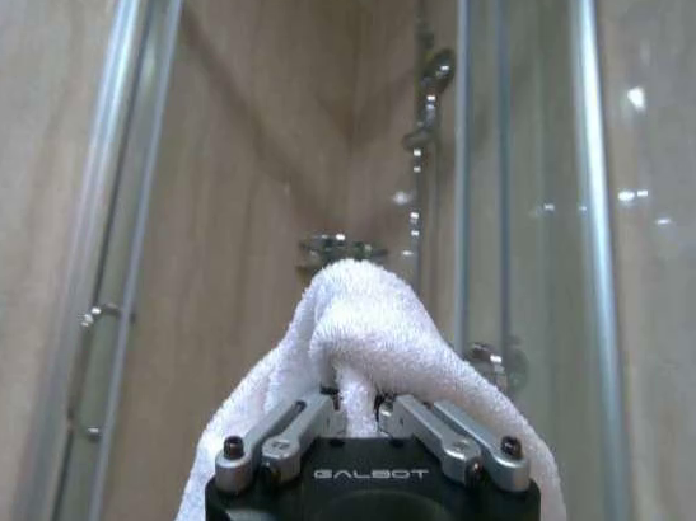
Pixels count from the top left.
Range to the spot at pixel (x=50, y=59)?
[A] 42 in [B] 80 in
Answer:
[A]
dist the spot at pixel (x=50, y=59) to the towel located at (x=365, y=324)?
[A] 24 in [B] 50 in [C] 103 in [D] 216 in
Answer:
[B]
How far is the towel located at (x=365, y=324) from where the picture was taken?
[A] 7 in [B] 15 in
Answer:
[A]
In this photo, does the spot at pixel (x=10, y=104) lie less than 20 in from the point the shot was taken from?
[A] Yes [B] No
Answer:
[B]
